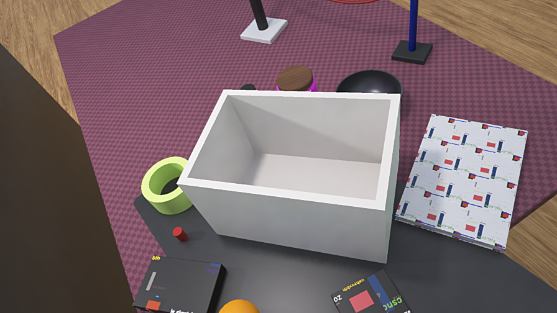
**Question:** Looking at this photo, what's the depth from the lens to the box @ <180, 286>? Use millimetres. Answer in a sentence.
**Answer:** Judging by eye, the box @ <180, 286> is 617 mm from the camera.

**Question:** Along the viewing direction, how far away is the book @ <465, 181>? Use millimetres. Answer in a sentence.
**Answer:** The distance between the lens and the book @ <465, 181> is 623 mm.

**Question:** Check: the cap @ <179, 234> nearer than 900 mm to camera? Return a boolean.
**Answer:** true

